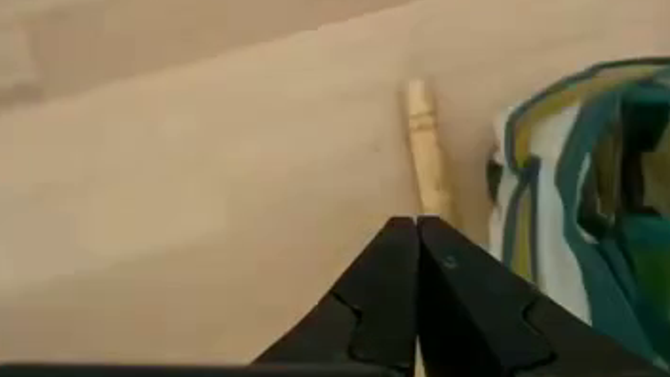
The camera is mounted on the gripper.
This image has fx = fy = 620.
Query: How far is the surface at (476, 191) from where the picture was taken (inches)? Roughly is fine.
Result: 13 inches from the camera.
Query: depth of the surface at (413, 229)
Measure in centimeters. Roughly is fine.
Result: About 10 centimeters from the camera.
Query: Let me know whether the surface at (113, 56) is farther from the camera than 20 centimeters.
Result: yes
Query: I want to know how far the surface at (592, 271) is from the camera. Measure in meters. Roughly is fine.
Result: Its depth is about 0.21 meters.
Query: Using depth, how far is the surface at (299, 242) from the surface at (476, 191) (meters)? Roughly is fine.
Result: It's about 0.10 meters.
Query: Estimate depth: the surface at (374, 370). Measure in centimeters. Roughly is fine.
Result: Roughly 4 centimeters from the viewpoint.
